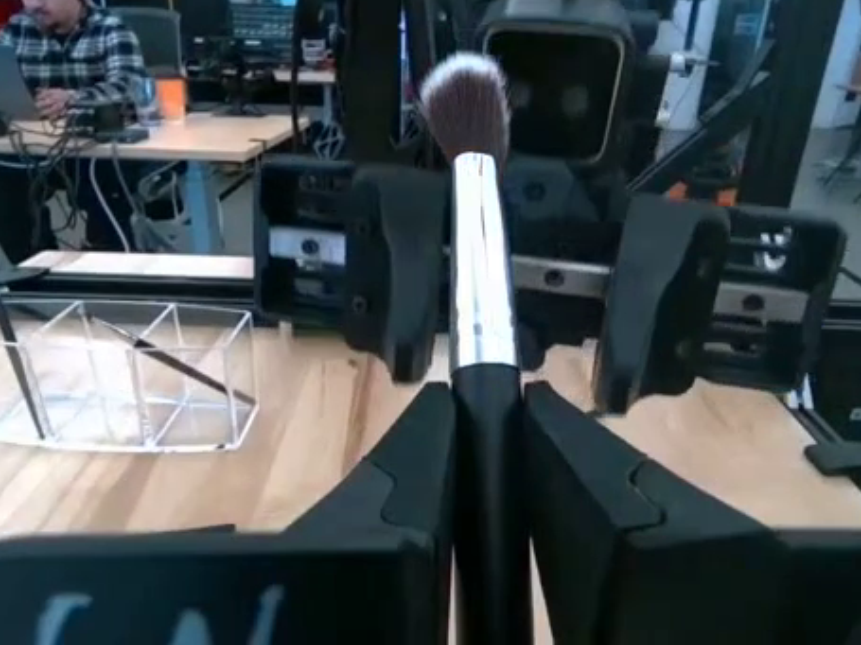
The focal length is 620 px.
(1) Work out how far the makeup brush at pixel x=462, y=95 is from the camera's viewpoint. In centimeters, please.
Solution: 14.0cm
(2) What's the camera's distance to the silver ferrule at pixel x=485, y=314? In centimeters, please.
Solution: 11.0cm
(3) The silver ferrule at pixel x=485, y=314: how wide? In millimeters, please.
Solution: 11mm
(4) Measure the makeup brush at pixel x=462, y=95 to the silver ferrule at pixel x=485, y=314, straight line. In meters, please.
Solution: 0.058m
